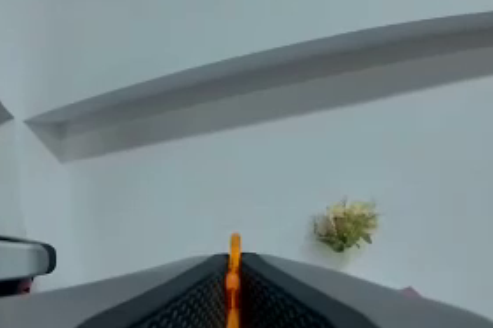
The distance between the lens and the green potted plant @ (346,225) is fifty-nine centimetres.
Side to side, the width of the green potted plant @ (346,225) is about sixteen centimetres.
